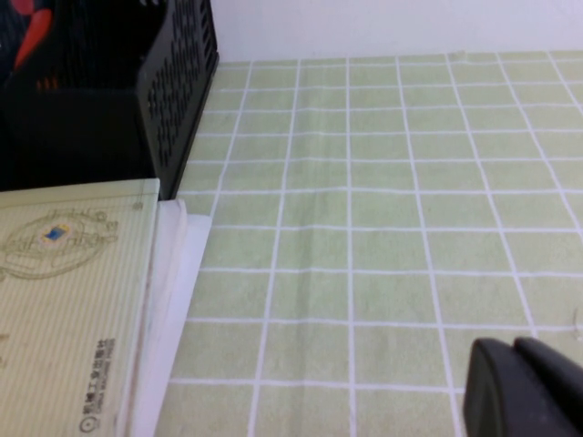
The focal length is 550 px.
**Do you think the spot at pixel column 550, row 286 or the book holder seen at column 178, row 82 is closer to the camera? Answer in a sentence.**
Checking the spot at pixel column 550, row 286 against the book holder seen at column 178, row 82, the one with less depth is the spot at pixel column 550, row 286.

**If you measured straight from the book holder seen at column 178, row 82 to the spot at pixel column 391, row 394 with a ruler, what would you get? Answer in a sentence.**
The estimated distance from the spot at pixel column 391, row 394 to the book holder seen at column 178, row 82 is 270 millimetres.

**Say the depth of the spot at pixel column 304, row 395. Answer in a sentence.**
The camera's distance to the spot at pixel column 304, row 395 comes out to 277 millimetres.

